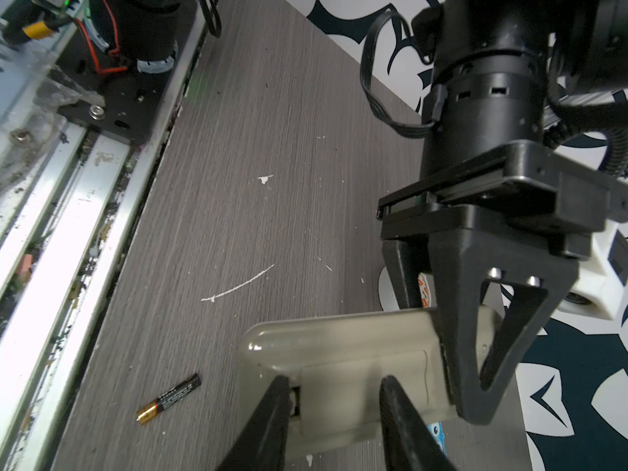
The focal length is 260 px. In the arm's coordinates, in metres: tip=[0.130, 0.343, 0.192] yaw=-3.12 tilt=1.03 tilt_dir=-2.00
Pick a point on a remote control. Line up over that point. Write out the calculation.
Remote control: at (345, 346)
Where the gripper would land: (326, 388)
Offset right in the picture: about 0.006 m
Offset up in the picture: about 0.014 m
Picture right, in the arm's axes = (cos(yaw), sin(yaw)) = (cos(-3.12), sin(-3.12)) = (-1.000, -0.022)
Picture up, in the arm's axes = (-sin(yaw), cos(yaw)) = (0.022, -1.000)
Move = offset right * picture right + offset up * picture up = 0.006 * (-1.000, -0.022) + 0.014 * (0.022, -1.000) = (-0.006, -0.014) m
New position = tip + move = (0.130, 0.343) + (-0.006, -0.014) = (0.124, 0.329) m
Length of the move = sqrt((-0.006)^2 + (-0.014)^2) = 0.015 m
Lined up before moving (within 0.02 m)? 0.015 < 0.02, so yes
